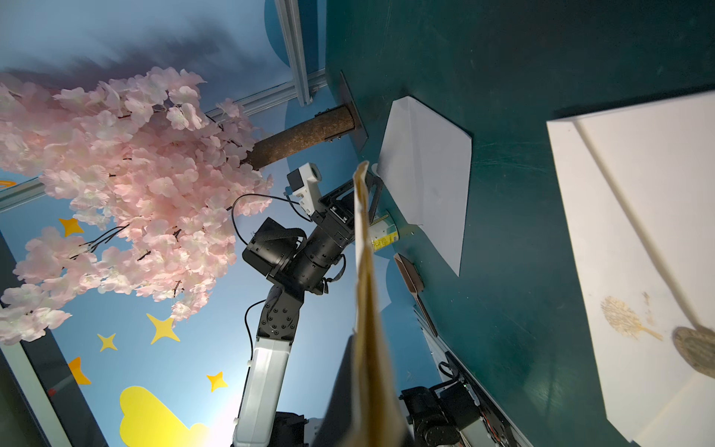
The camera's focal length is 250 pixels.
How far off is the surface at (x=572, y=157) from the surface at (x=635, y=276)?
Approximately 6.7 centimeters.

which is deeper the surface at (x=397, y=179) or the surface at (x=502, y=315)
The surface at (x=397, y=179), it's more distant.

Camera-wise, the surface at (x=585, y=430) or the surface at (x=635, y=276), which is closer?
I'd say the surface at (x=635, y=276).

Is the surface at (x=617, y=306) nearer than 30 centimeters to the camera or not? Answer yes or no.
yes

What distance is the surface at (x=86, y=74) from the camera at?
About 42.8 centimeters.

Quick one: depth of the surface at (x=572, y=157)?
About 14.2 centimeters.

